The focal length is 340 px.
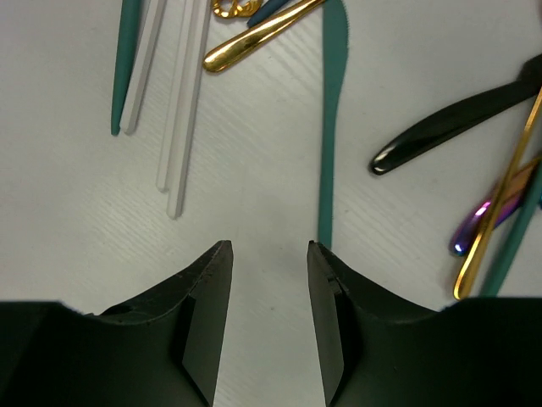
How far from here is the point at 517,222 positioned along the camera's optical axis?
19.3 centimetres

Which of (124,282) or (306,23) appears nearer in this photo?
(306,23)

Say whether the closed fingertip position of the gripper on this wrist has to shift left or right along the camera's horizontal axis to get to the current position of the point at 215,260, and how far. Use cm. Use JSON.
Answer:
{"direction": "left", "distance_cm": 1.8}

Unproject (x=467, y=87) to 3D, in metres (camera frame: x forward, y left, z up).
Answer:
(0.184, -0.112, 0.064)

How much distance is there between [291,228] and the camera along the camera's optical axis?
19.6 centimetres

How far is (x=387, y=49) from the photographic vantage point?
7.07 inches

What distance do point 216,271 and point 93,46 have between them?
147mm

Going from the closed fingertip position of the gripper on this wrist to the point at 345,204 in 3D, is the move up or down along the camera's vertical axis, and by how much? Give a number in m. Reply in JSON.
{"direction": "up", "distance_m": 0.019}

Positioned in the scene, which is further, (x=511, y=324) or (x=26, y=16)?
(x=26, y=16)

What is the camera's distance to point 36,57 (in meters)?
0.18

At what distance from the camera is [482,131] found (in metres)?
0.19

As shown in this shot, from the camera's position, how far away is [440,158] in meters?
0.19

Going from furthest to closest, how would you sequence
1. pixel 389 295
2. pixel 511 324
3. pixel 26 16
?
pixel 26 16, pixel 389 295, pixel 511 324

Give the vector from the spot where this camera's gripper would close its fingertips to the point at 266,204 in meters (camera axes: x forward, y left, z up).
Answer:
(0.044, 0.001, 0.019)

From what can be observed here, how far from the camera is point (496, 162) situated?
192 mm

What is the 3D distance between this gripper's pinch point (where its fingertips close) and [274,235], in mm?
48

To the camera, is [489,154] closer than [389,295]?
No

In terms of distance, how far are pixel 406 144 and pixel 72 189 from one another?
0.19 meters

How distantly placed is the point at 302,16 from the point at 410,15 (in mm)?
58

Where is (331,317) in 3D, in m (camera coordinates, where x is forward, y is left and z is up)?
(0.084, -0.016, -0.029)

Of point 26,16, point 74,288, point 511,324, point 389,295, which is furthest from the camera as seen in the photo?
point 74,288

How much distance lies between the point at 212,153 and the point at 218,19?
0.230 feet

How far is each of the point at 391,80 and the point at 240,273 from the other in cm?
13.9

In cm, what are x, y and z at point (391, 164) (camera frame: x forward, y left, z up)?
(18.7, -6.9, 2.1)

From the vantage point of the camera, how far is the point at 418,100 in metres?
0.18

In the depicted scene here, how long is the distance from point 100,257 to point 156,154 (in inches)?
2.77

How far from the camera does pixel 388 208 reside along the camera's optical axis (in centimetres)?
19.6
